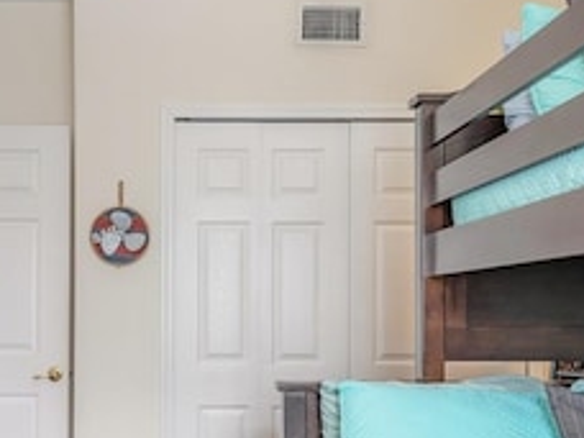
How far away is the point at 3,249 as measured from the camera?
3.20 metres

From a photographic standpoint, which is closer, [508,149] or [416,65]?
[508,149]

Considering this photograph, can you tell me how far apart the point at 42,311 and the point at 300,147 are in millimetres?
1359

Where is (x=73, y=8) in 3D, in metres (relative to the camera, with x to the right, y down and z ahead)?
(-0.97, -0.91, 3.24)

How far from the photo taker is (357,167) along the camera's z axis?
3.31 m

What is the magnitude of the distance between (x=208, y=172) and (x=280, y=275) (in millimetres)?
542

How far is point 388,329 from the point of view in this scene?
324 centimetres

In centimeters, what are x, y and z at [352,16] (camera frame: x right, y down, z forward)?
(23, -84, 333)

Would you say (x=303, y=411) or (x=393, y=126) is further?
(x=393, y=126)

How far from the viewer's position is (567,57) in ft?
5.29

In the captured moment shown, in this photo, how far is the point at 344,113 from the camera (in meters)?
3.30

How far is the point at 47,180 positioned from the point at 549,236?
7.69 ft

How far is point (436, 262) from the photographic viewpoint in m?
2.26

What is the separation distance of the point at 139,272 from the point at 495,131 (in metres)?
1.52

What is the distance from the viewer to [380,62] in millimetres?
3338

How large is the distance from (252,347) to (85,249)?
0.83 m

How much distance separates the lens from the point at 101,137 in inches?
123

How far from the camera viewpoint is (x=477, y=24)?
134 inches

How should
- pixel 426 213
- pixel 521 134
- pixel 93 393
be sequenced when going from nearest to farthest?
pixel 521 134 < pixel 426 213 < pixel 93 393

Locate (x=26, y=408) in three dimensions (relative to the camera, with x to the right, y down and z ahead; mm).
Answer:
(-1193, 851, 3115)

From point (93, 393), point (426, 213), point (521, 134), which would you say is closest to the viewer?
point (521, 134)

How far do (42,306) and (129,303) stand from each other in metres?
0.46
